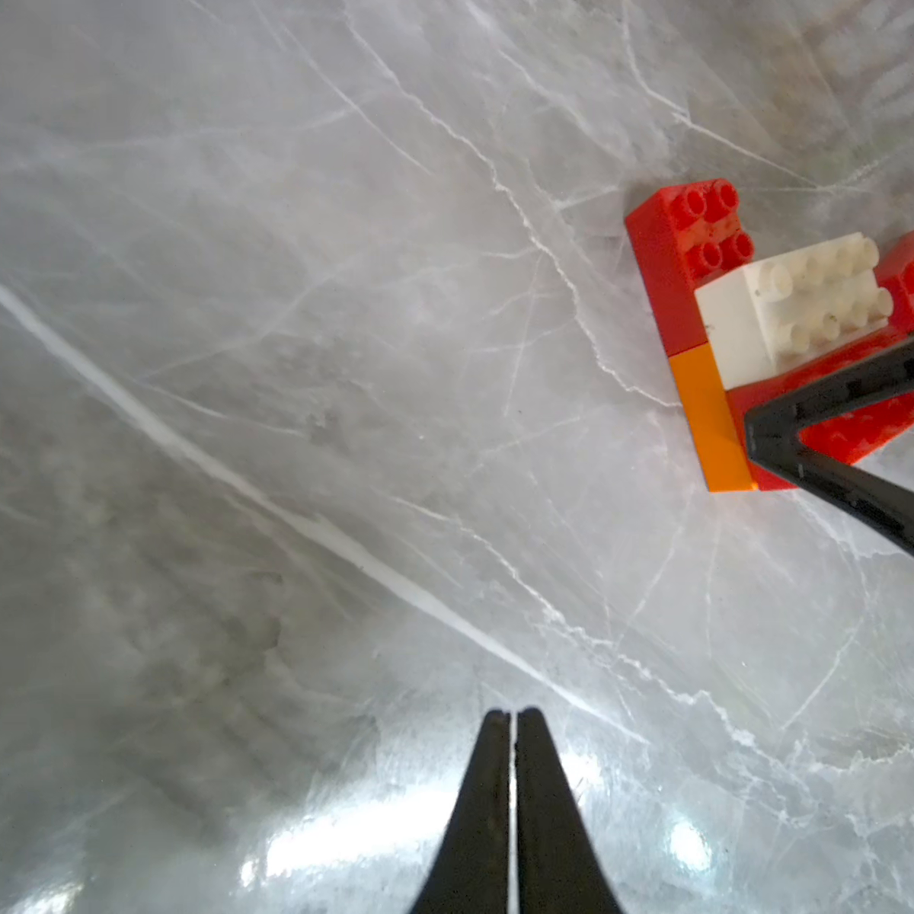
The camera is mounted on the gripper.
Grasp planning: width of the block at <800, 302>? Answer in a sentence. The width across the block at <800, 302> works out to 3.1 cm.
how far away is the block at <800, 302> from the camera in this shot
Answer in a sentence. The block at <800, 302> sits 15.7 cm from the camera.
